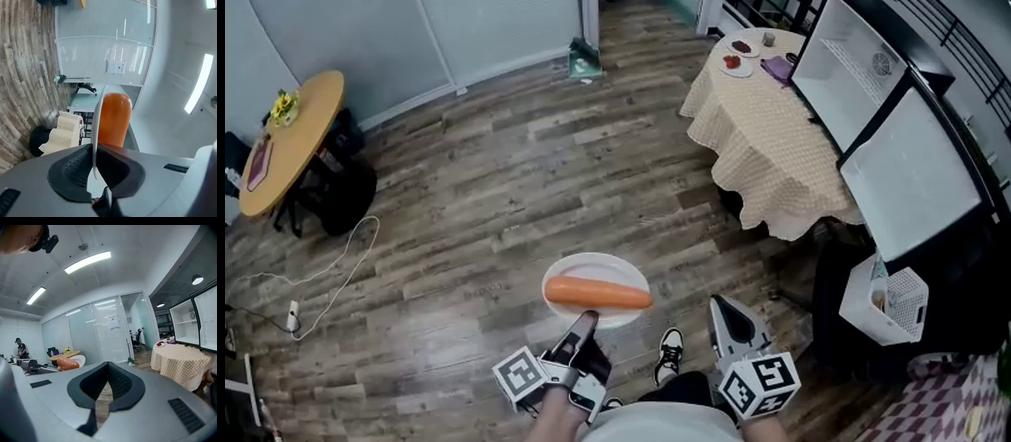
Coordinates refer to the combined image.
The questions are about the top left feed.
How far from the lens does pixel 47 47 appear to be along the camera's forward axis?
85.5 cm

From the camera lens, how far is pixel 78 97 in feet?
8.61

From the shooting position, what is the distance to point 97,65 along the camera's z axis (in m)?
1.58

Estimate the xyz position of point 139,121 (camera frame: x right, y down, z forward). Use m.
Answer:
(0.969, 0.401, 2.404)

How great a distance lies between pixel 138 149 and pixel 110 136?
193.7cm

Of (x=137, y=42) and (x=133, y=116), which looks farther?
(x=133, y=116)

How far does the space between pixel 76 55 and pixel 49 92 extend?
0.98 metres

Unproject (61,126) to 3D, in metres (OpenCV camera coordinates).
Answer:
(-0.505, 0.210, 0.741)

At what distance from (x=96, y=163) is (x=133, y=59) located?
2.00m

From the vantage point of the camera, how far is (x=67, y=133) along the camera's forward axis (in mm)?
690

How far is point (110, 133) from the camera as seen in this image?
0.11m

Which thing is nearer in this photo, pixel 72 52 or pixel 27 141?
pixel 27 141

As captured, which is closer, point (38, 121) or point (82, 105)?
point (38, 121)

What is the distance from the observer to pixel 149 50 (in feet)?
4.82

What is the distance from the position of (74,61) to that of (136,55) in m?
1.40

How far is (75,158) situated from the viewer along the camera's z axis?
6.6cm

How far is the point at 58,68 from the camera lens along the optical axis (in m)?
1.42
